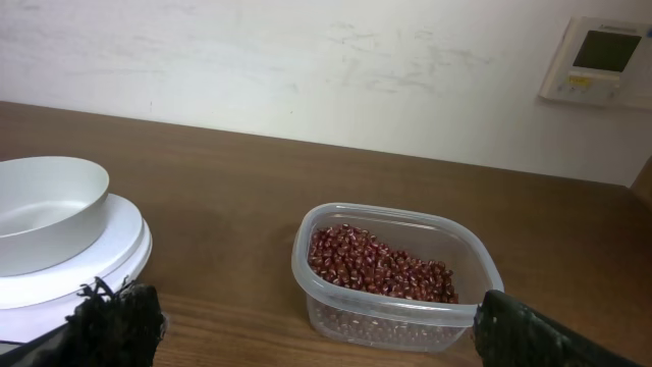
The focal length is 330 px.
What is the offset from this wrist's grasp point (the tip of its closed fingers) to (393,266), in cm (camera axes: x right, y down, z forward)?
(6.0, 3.6, 18.5)

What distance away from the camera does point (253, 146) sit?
1.890 ft

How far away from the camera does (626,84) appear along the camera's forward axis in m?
0.534

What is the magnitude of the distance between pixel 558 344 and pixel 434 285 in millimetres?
231

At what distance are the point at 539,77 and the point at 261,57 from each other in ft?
1.521

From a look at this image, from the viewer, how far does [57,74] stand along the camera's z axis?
593 millimetres

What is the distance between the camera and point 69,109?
0.623 meters

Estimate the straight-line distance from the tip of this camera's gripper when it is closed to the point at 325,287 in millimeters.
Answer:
135

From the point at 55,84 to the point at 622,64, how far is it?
0.971 meters

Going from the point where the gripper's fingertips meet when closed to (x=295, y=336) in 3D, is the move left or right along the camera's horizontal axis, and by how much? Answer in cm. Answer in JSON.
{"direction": "left", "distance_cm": 2.2}

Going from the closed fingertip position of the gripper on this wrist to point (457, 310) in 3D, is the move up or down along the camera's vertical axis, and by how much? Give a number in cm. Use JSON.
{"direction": "down", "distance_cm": 5.1}

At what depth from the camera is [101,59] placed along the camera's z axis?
57.5 cm

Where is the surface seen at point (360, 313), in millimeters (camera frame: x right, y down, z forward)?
(25, 88, 223)

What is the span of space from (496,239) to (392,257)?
0.212 meters

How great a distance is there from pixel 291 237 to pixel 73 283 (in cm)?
20.3

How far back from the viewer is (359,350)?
268 mm

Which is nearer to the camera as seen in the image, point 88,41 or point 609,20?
point 609,20

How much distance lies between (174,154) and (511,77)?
563mm

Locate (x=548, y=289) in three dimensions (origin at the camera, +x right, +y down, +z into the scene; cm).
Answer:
(24.5, 11.5, 35.6)

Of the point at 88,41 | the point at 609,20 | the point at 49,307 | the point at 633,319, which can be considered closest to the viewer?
the point at 49,307

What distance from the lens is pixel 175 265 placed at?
0.322 meters

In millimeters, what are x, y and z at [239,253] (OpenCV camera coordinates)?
(-88, 74, 348)

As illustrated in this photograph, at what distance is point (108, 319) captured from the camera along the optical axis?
0.238 ft

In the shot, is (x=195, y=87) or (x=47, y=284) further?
(x=195, y=87)

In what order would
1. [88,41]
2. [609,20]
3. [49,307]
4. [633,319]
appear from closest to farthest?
1. [49,307]
2. [633,319]
3. [609,20]
4. [88,41]

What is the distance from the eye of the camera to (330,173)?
1.718 ft

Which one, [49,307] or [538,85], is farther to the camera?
[538,85]
